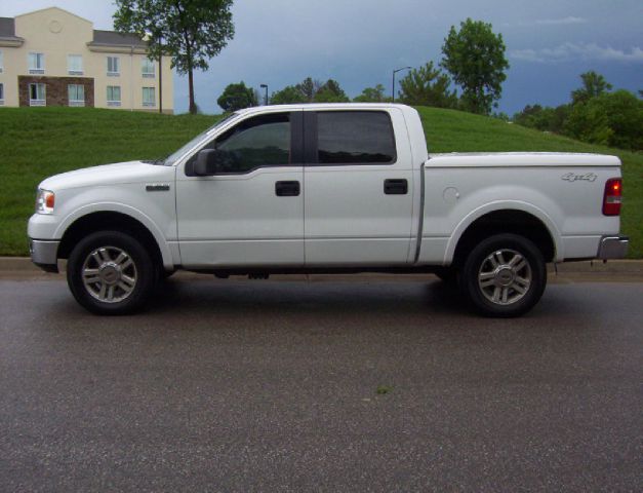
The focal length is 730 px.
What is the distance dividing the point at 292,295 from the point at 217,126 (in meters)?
2.15

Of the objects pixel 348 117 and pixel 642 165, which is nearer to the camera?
pixel 348 117

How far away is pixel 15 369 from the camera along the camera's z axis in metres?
5.28

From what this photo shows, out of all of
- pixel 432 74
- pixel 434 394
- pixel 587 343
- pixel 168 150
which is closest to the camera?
pixel 434 394

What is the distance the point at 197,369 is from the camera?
5.34 metres

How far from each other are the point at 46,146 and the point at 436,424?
52.7ft

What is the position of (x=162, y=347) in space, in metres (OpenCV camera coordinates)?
(-1.29, 0.82, 5.91)

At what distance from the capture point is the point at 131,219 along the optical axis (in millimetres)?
6824

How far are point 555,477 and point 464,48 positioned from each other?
53412mm

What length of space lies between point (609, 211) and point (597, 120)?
247ft

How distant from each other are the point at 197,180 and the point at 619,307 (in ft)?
14.7

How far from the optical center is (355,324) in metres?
6.77

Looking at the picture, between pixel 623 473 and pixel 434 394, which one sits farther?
pixel 434 394

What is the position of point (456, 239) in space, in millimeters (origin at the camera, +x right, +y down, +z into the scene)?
(1258, -62, 6766)

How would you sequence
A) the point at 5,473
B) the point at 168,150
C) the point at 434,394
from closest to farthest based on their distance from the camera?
the point at 5,473 → the point at 434,394 → the point at 168,150

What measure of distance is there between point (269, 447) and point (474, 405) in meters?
1.43

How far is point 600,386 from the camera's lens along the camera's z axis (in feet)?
16.4

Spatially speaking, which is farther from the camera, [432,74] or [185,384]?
[432,74]

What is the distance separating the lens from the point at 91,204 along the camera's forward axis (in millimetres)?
6629

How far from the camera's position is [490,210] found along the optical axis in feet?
22.1

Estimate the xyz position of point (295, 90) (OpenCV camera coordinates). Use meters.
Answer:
(-2.49, -15.10, 70.75)

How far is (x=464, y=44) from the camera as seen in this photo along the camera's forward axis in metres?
53.8

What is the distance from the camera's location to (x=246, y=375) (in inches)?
205
